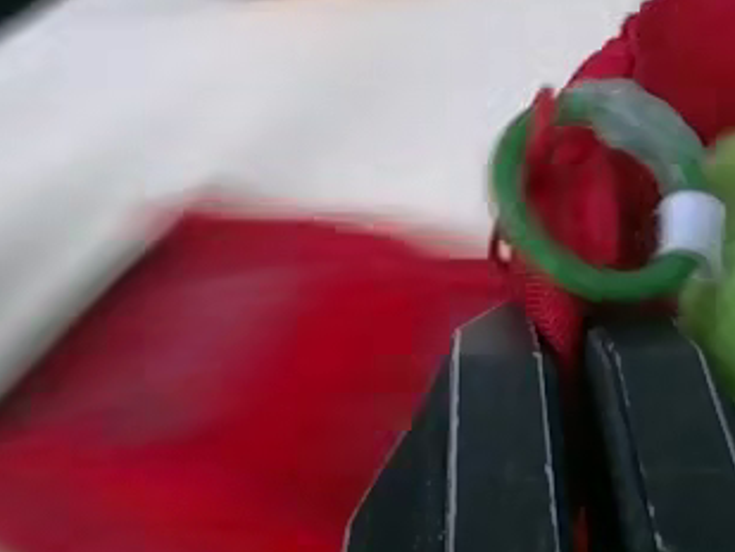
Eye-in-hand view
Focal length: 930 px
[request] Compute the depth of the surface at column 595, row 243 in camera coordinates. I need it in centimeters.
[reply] I'd say 8.9 centimeters.
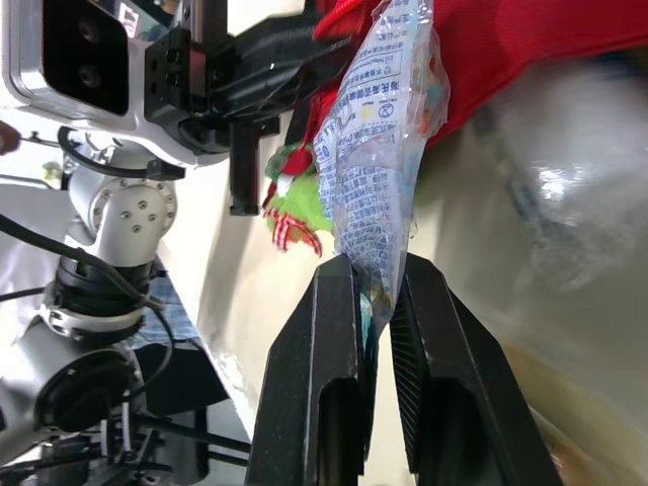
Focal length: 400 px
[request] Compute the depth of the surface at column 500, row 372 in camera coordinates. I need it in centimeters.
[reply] I'd say 6.1 centimeters.
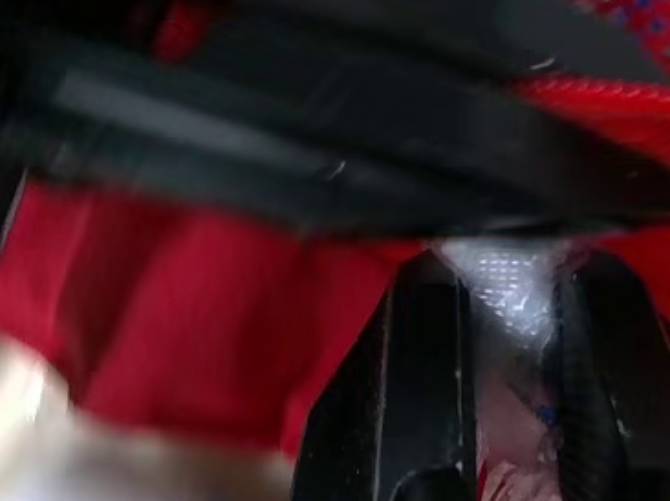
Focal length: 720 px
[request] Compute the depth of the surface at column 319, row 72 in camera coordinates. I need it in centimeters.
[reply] I'd say 6.5 centimeters.
